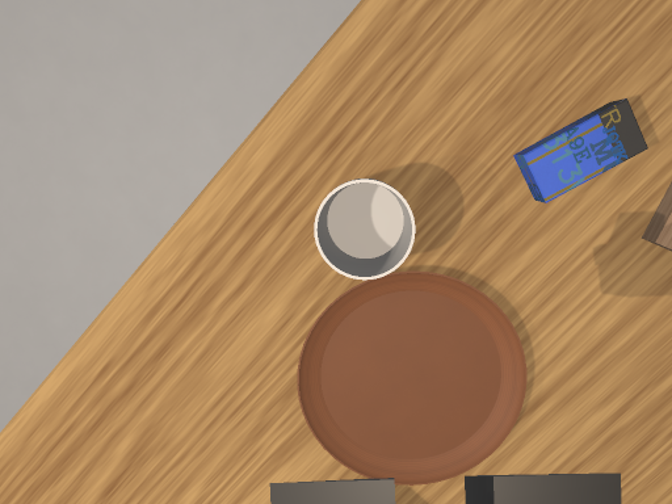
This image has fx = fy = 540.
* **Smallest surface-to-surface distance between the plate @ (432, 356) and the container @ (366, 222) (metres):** 0.007 m
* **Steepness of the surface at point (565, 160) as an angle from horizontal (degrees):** 0°
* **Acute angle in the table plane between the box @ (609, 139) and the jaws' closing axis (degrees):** 26°
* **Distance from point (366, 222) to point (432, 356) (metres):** 0.089 m
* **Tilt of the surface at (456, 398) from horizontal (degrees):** 0°
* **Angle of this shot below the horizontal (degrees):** 79°
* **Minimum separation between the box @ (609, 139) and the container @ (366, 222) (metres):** 0.065 m
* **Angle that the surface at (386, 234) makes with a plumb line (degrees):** 90°
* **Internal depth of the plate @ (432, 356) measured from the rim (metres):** 0.008 m
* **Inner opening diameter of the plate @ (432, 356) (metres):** 0.133 m
